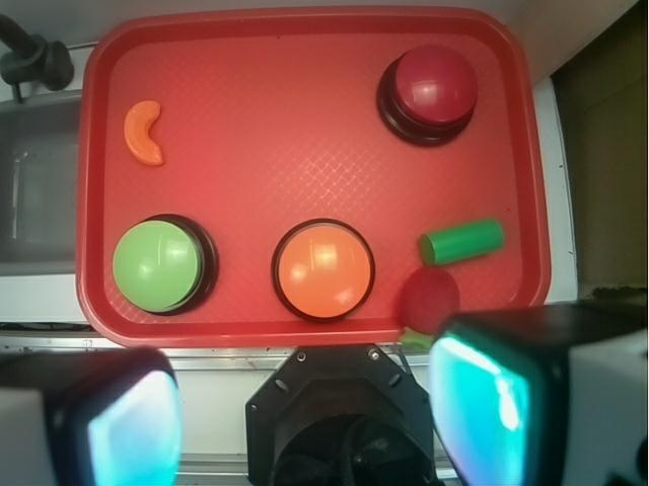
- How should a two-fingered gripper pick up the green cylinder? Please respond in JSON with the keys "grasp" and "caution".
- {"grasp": "Close the fingers across its curved sides, near the middle of its length.", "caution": "Approach carefully, as it may roll and there is a round red object close to it."}
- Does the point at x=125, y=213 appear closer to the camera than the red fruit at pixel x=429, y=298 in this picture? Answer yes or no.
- no
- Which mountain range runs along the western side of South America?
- The Andes
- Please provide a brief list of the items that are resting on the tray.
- Red, orange and green domed buttons, an orange curved piece, a green cylinder, and a round red object with a green part
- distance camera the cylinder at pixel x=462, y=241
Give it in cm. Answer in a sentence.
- I'd estimate 28 centimeters.
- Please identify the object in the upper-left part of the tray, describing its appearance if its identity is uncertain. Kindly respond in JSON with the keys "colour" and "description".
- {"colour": "orange", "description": "a small, smooth, curved piece shaped like a crescent"}
